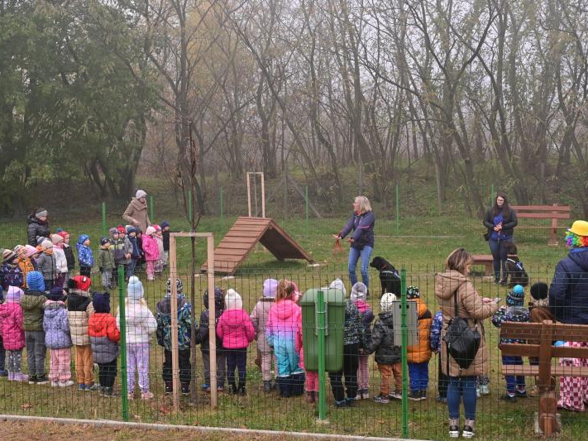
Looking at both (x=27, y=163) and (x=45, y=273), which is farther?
(x=27, y=163)

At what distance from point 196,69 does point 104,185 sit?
5519 mm

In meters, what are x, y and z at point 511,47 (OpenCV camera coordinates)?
(6.85, -5.44, 23.32)

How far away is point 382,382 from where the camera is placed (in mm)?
6838

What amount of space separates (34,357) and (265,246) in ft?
26.5

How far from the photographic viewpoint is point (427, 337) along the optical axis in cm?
667

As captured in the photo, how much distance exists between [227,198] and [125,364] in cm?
1979

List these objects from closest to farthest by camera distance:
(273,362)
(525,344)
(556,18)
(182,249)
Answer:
1. (525,344)
2. (273,362)
3. (182,249)
4. (556,18)

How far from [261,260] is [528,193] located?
10307 millimetres

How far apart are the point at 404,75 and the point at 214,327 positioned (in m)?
22.5

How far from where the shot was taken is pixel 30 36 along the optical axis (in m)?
21.2

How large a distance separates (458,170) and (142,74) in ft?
42.6

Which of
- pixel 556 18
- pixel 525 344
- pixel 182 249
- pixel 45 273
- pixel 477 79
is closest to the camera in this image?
pixel 525 344

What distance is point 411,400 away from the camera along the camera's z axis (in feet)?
22.4

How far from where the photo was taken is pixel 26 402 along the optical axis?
282 inches

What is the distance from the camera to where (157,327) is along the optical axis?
23.4ft

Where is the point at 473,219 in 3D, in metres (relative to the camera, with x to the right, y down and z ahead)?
(5.50, -0.03, 22.67)

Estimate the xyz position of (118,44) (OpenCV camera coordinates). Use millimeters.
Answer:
(-5293, -5319, 22167)

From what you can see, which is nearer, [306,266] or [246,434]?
[246,434]

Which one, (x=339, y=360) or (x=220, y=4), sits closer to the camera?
(x=339, y=360)

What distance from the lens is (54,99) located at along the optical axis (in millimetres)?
22415

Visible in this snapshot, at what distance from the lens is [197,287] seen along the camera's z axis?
1146 centimetres

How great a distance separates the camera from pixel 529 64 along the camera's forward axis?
25746mm
